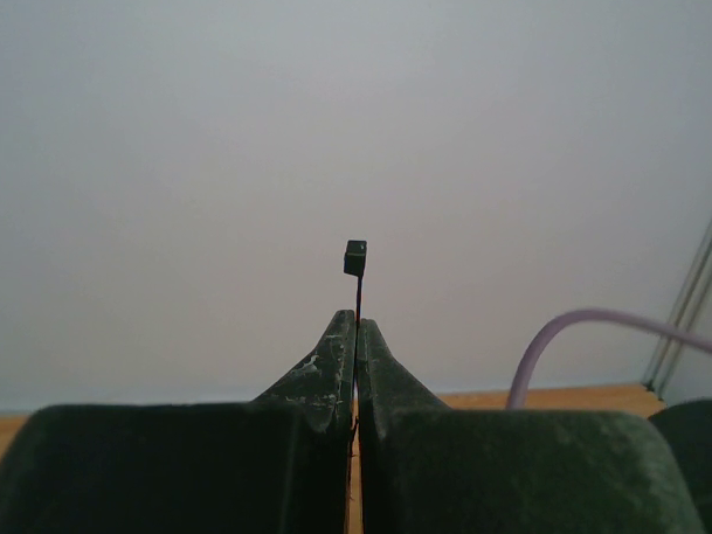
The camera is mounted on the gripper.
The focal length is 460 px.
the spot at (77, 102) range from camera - 0.500 meters
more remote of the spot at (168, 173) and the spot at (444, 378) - the spot at (444, 378)
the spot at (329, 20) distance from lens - 0.527 meters
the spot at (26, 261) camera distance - 0.553 meters
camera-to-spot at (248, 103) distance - 0.541 meters
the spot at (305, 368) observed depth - 0.099 meters
